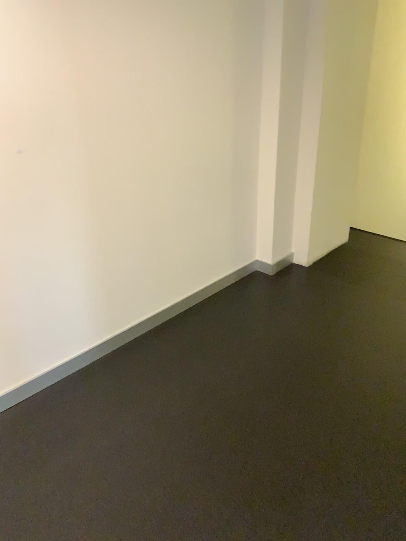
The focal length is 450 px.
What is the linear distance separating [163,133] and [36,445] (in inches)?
58.9

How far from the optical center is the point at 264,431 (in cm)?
185

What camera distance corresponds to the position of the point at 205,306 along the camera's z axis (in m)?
2.73

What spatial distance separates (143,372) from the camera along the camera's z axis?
2.19 m

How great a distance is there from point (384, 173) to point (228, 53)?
7.05 feet

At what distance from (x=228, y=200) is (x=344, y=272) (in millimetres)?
984

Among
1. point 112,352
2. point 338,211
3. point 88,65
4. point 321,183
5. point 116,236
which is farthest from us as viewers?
point 338,211

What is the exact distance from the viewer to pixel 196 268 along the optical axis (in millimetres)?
2682

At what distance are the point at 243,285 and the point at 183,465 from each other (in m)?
1.44

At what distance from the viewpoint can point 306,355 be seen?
7.50ft

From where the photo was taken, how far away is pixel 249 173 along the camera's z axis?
2732mm

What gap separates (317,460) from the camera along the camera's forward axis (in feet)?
5.61

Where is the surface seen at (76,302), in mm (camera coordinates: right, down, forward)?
(-597, 156, 2107)

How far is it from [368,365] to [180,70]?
5.55 ft

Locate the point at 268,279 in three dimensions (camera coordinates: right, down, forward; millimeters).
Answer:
(432, 67, 3010)

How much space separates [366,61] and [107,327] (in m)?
2.28

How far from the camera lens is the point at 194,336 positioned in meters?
2.45

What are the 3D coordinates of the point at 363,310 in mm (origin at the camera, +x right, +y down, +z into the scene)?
(937, 245, 2641)

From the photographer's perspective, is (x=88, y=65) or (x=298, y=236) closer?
(x=88, y=65)

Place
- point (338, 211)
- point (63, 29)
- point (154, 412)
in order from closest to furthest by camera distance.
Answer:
point (63, 29) → point (154, 412) → point (338, 211)

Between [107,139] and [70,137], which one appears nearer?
[70,137]

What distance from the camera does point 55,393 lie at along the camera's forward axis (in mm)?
2068

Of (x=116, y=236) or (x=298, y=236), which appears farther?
(x=298, y=236)
